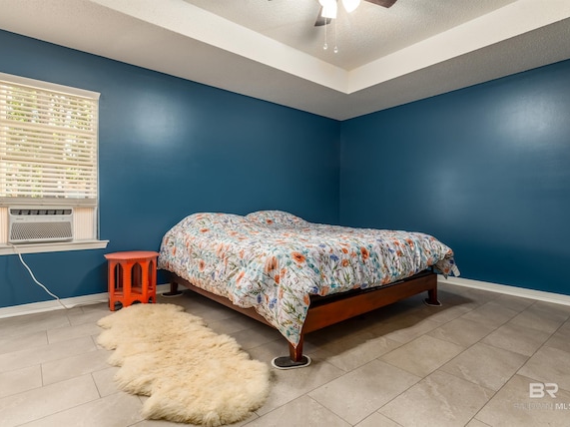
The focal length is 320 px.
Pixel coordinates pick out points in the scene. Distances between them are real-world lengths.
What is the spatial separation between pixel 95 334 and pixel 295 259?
159 centimetres

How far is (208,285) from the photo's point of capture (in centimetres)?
256

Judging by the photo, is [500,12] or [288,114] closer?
[500,12]

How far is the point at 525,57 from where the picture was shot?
3.14m

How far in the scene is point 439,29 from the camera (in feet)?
10.2

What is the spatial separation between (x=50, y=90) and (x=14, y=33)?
0.49m

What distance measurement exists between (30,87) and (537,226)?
510 cm

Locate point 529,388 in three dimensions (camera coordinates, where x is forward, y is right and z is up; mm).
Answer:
(1697, 1283, -921)

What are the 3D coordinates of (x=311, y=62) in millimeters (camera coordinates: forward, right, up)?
(3649, 306, 1741)

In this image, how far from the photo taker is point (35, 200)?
271cm

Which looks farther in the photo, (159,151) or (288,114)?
(288,114)

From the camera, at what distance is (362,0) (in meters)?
2.61

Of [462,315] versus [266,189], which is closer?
[462,315]

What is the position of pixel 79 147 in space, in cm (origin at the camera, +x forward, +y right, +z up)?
(293, -195, 63)

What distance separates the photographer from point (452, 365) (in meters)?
1.93

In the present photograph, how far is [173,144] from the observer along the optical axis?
351 centimetres

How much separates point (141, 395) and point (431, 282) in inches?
104

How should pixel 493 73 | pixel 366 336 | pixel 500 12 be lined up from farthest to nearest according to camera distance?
1. pixel 493 73
2. pixel 500 12
3. pixel 366 336

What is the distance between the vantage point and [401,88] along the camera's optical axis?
3.91 meters

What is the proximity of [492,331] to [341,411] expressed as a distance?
5.39 feet

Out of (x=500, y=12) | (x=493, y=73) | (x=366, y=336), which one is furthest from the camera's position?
(x=493, y=73)

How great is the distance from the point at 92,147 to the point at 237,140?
1651mm

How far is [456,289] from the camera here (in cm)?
370
